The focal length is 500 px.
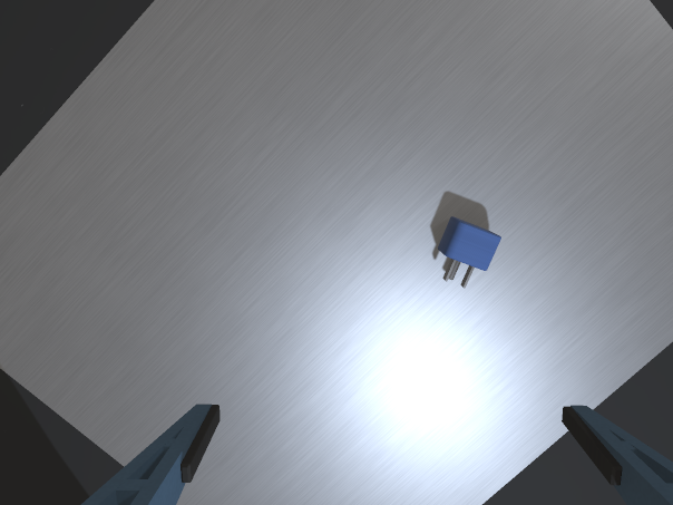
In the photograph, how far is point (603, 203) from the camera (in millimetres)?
332

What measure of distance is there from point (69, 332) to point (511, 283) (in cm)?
30.3

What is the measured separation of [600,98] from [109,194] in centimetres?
32.0

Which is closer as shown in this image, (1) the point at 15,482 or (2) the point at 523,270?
(2) the point at 523,270

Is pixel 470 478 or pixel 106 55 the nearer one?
pixel 106 55

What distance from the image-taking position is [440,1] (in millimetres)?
303

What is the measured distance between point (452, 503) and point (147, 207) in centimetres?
30.6

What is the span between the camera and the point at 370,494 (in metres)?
0.38

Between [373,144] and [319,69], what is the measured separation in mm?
57

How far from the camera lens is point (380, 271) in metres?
0.34

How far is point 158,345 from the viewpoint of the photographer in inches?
13.61

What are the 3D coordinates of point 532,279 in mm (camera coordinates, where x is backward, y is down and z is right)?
(-342, 18, 134)

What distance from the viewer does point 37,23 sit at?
0.30 meters

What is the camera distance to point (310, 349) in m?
0.35

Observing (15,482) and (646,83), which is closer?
(646,83)

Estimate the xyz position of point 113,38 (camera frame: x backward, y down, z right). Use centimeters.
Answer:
(-30.3, -13.0, -13.5)

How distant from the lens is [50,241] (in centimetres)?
32.9
